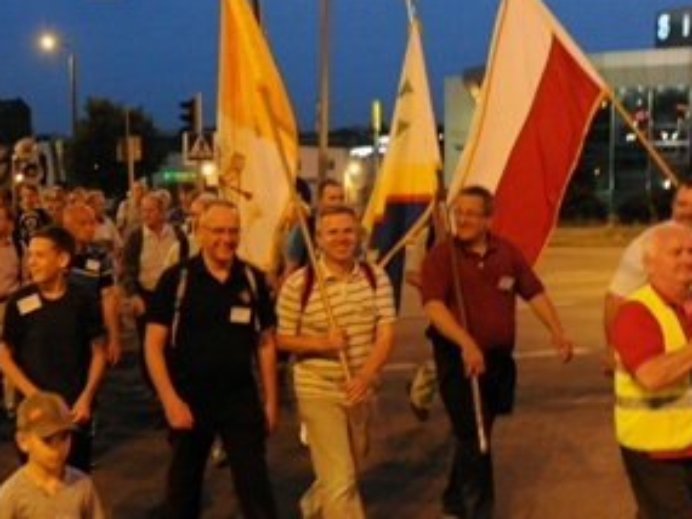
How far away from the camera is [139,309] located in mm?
8740

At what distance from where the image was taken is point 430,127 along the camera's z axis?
8356mm

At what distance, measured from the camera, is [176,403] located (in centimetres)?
527

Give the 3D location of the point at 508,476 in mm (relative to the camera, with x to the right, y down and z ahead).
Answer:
(1026, 1383, 7639)

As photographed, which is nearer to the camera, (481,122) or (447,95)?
(481,122)

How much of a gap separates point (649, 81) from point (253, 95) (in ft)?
191

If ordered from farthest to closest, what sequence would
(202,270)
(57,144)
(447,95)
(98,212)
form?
(447,95)
(57,144)
(98,212)
(202,270)

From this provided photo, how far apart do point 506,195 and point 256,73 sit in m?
1.68

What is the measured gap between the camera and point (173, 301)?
5.40 m

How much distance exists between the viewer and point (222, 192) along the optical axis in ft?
21.8

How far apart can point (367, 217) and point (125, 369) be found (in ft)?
12.0

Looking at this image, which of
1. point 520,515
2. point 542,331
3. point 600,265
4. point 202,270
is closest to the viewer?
point 202,270

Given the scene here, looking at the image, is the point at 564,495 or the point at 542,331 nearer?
the point at 564,495

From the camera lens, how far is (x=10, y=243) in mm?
8873

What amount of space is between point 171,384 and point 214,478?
2.43 meters

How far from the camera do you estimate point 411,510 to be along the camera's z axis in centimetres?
687

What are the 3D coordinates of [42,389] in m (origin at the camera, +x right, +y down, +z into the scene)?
(-1.48, 0.63, 5.67)

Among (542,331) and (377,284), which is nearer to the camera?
(377,284)

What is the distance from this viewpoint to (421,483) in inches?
295

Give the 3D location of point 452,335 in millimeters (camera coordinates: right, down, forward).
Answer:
(519, 377, 5899)

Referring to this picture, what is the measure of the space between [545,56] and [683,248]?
9.14 feet

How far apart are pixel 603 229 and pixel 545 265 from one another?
61.3 feet

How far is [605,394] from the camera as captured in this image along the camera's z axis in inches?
407
